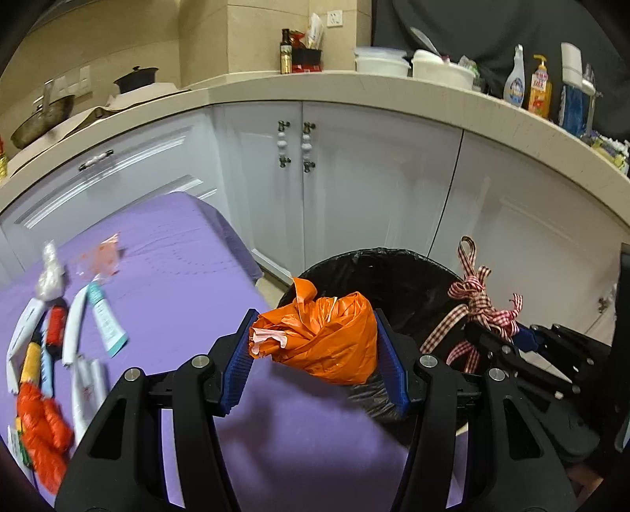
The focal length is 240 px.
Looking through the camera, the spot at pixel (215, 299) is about 0.19 meters away.
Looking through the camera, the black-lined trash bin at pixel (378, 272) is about 0.37 meters away.
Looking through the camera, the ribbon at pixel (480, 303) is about 0.16 meters away.
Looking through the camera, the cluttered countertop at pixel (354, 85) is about 0.34 meters away.
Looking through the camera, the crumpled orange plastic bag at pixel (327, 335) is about 0.10 meters away.
